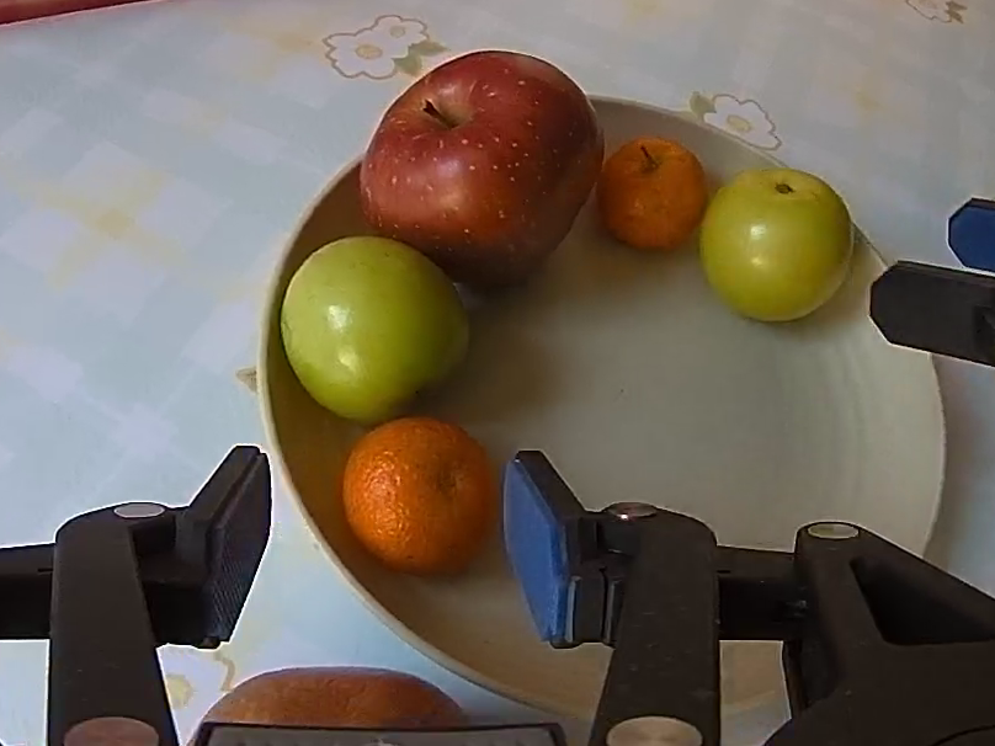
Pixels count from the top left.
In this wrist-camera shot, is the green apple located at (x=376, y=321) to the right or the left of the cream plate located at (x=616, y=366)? left
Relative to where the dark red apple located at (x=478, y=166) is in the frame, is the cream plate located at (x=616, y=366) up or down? down
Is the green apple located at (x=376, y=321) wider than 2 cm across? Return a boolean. True
